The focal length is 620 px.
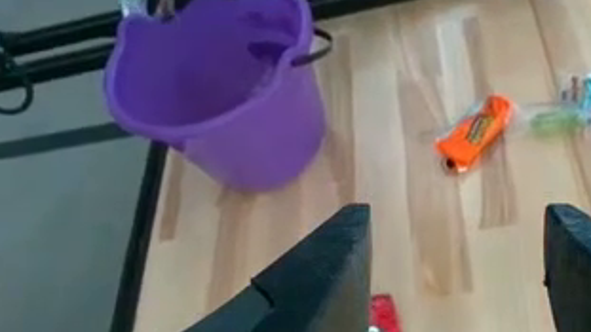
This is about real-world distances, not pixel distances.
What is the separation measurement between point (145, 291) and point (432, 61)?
32.3 centimetres

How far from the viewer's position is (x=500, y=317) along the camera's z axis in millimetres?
422

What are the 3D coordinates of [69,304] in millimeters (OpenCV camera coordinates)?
(-555, 346, 1705)

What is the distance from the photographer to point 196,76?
1.885 ft

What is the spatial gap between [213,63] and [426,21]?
212 millimetres

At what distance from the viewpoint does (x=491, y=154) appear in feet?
1.63

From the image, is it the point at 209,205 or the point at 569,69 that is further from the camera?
the point at 209,205

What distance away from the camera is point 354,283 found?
0.09 m

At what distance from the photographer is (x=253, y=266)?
52.1cm

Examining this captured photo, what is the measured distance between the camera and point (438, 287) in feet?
1.48

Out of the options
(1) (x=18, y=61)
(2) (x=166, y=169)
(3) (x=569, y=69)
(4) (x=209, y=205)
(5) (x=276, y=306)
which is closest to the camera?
(5) (x=276, y=306)

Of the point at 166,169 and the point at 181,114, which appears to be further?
the point at 166,169

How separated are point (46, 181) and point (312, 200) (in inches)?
64.87

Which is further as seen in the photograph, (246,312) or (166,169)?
(166,169)

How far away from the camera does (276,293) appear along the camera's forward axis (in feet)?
0.25

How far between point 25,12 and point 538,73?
8.323 feet

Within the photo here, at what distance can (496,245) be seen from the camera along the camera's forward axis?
1.482 ft

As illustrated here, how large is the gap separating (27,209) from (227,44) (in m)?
1.57

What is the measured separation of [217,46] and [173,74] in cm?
4.7

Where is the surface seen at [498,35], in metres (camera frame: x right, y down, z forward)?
(0.193, -0.125, 0.566)

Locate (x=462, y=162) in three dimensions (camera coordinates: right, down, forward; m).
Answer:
(0.135, -0.003, 0.490)

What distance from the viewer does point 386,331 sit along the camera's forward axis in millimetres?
441

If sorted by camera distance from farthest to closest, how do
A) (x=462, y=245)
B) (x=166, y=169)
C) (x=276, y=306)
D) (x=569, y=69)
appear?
1. (x=166, y=169)
2. (x=569, y=69)
3. (x=462, y=245)
4. (x=276, y=306)
